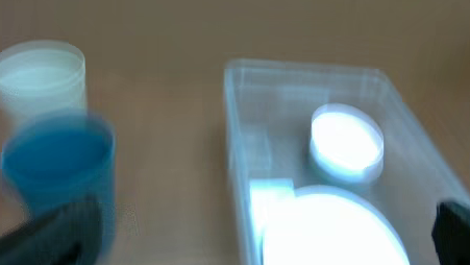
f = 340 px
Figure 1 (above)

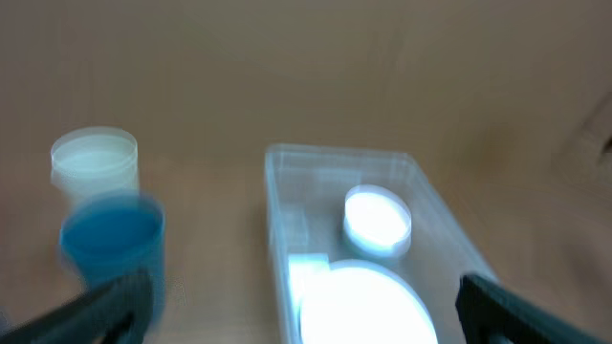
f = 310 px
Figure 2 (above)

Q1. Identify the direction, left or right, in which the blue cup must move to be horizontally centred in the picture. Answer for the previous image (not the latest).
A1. Right.

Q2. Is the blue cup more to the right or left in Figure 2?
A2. Left.

